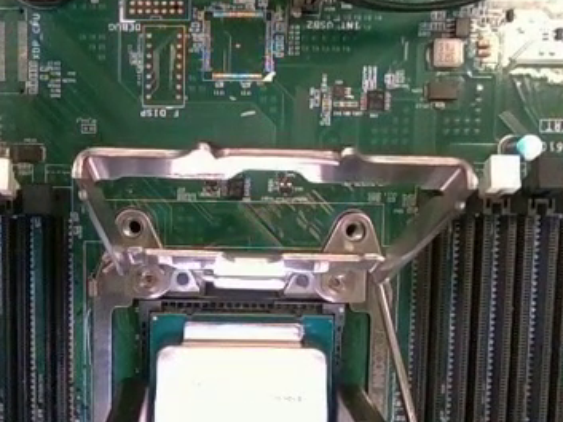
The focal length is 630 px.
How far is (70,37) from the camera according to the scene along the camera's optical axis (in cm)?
15.5

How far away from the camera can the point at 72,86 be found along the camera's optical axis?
0.511ft

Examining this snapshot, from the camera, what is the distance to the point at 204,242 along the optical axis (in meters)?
0.161

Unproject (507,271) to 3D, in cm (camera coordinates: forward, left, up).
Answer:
(16.5, -5.6, -1.5)

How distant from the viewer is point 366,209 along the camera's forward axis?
16.5 centimetres

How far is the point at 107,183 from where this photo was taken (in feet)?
0.518

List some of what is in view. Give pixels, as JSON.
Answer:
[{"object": "black cable", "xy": [402, 5]}]

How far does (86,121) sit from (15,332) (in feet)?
0.190

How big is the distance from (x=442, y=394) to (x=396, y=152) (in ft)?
0.206

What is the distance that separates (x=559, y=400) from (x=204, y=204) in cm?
10.3

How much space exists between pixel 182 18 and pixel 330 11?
0.037 meters

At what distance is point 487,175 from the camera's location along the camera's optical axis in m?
0.151

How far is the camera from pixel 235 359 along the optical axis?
0.148 m

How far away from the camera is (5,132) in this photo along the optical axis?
0.507ft

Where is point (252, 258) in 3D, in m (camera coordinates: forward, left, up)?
(0.156, 0.007, -0.012)
